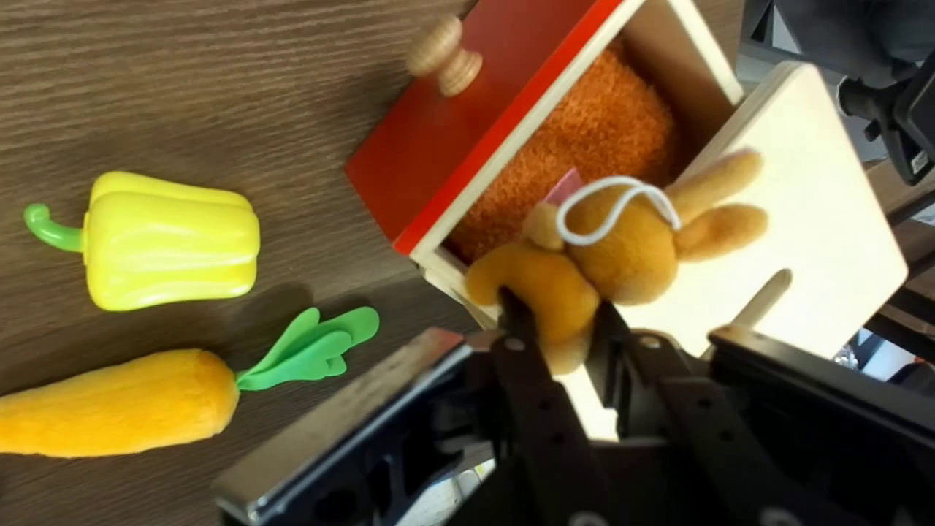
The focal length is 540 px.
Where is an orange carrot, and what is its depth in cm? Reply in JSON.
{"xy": [124, 402], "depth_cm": 22.5}
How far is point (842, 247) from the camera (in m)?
0.228
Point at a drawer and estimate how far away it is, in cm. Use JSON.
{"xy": [467, 117], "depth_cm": 18.2}
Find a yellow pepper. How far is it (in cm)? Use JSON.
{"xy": [172, 241], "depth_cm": 19.1}
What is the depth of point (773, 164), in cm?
19.2
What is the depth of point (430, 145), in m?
0.191
